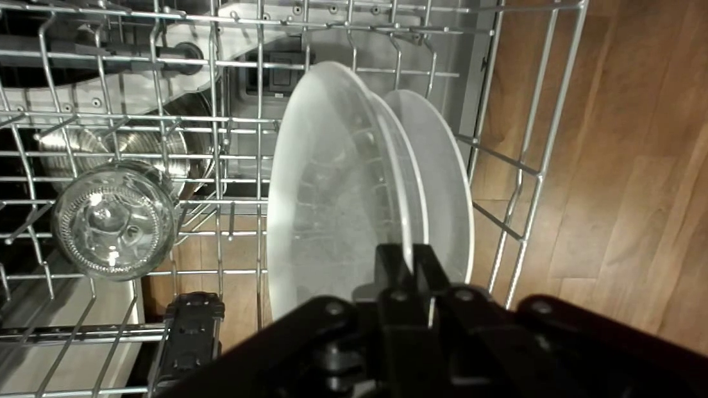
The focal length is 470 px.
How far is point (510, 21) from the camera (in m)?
1.021
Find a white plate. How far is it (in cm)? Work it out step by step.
Pixel: (446, 188)
Edge pixels: (411, 91), (470, 277)
Span in pixels = sqrt((470 - 411)^2 + (277 - 91)^2) = 195 px
Real span: about 14.4 cm
Distance from the camera = focal length * real span / span in pixels = 470 * 14.4 / 195 = 34.7 cm
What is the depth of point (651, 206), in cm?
122.1
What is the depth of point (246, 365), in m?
0.099
